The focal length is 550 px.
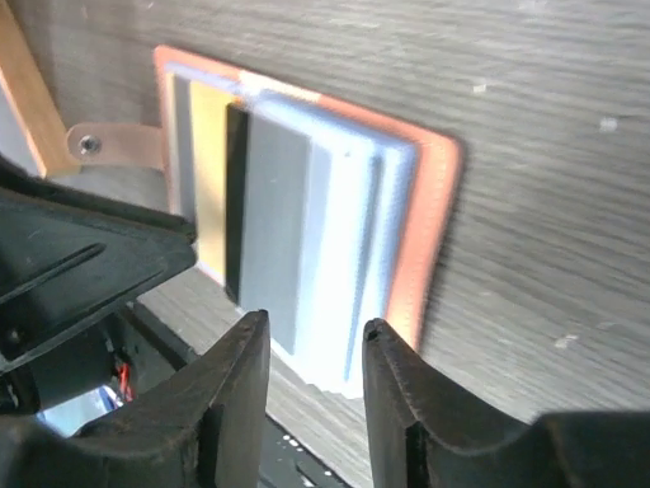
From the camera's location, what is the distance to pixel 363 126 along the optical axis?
0.173m

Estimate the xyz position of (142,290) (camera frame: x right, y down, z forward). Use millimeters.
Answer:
(-72, 18, 217)

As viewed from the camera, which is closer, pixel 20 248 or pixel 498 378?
pixel 498 378

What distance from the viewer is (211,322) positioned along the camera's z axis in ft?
0.955

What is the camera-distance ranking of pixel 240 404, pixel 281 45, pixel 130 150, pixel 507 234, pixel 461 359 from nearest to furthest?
pixel 240 404 < pixel 507 234 < pixel 461 359 < pixel 281 45 < pixel 130 150

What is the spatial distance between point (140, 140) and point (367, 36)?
15.4cm

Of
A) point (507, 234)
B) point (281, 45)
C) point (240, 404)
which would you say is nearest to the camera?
point (240, 404)

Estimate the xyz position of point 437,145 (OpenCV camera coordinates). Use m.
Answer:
(0.032, -0.028, 0.157)

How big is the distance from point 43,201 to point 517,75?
16.6 centimetres

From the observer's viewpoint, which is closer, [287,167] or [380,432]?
[380,432]

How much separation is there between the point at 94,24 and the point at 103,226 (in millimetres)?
149

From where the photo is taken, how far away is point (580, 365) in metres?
0.145

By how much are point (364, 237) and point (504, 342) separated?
0.172ft

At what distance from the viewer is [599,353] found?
14.0cm

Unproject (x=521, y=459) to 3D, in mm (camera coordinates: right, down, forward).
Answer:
(15, 16, 41)

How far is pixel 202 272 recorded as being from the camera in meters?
0.284

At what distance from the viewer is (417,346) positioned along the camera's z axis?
185mm

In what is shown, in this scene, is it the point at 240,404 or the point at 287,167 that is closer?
the point at 240,404

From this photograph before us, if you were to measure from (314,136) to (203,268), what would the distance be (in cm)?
11.8

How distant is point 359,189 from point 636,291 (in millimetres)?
80

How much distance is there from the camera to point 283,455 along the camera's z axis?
271 mm

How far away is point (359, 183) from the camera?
6.63 inches

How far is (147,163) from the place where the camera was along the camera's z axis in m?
0.285
